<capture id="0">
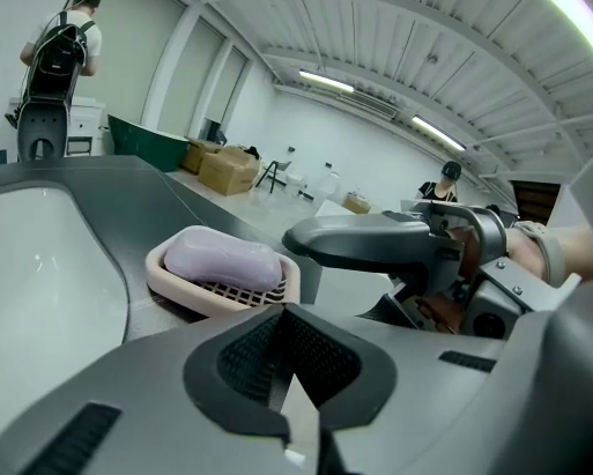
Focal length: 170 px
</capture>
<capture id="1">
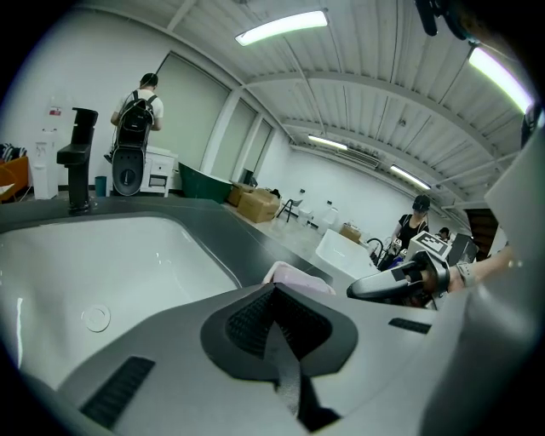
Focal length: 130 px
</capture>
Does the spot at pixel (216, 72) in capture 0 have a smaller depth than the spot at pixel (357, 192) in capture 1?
yep
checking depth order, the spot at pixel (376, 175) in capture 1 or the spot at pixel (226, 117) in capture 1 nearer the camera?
the spot at pixel (226, 117) in capture 1
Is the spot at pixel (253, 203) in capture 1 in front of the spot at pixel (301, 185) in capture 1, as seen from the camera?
yep
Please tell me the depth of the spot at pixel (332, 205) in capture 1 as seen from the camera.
around 4.23 m
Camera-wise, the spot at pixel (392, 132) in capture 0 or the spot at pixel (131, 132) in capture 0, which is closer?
the spot at pixel (131, 132) in capture 0
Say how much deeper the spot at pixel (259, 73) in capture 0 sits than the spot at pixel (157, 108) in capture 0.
around 1.15 m
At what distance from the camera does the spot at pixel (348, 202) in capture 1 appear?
around 3.96 m
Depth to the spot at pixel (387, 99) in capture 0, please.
around 2.84 m
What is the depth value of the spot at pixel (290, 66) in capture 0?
around 2.76 m
